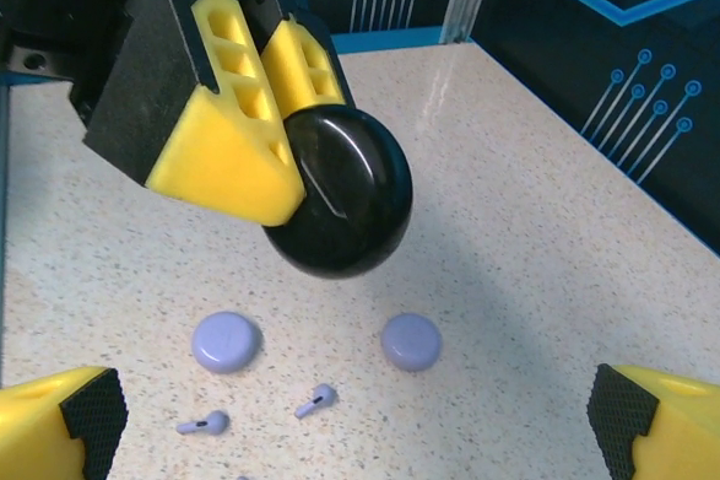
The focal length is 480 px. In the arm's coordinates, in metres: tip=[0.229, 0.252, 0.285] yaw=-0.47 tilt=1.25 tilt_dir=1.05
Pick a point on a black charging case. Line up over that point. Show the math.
Black charging case: pixel (346, 201)
Spot straight below the gripper: below the picture
Offset right in the picture ≈ -0.003 m
Offset up in the picture ≈ 0.049 m
Picture right, in the arm's axes = (cos(yaw), sin(yaw)) = (cos(-0.47), sin(-0.47)) = (0.892, -0.453)
Picture up, in the arm's axes = (-sin(yaw), cos(yaw)) = (0.453, 0.892)
Move = offset right × picture right + offset up × picture up = -0.003 × (0.892, -0.453) + 0.049 × (0.453, 0.892) = (0.020, 0.045) m
Goal = tip + move = (0.229, 0.252) + (0.020, 0.045) = (0.249, 0.297) m
Length of the move = √(0.020² + 0.045²) = 0.049 m
Lined up already (within 0.02 m)? 0.049 ≥ 0.02, so no
